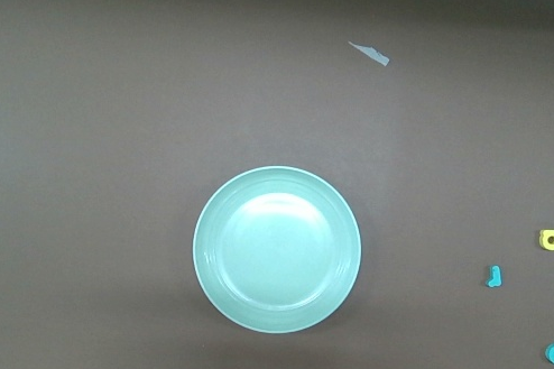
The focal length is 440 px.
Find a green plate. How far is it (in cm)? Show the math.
Position in the image: (276, 239)
Edge pixels: (193, 249), (360, 249)
Size in the image = 360 - 193 = 167 px
Physical size ~ 19.7 cm
Depth = focal length * physical size / size in the image = 440 * 19.7 / 167 = 51.9 cm
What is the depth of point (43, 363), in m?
0.541
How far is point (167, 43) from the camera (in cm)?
53.2
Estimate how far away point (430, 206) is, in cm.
53.5
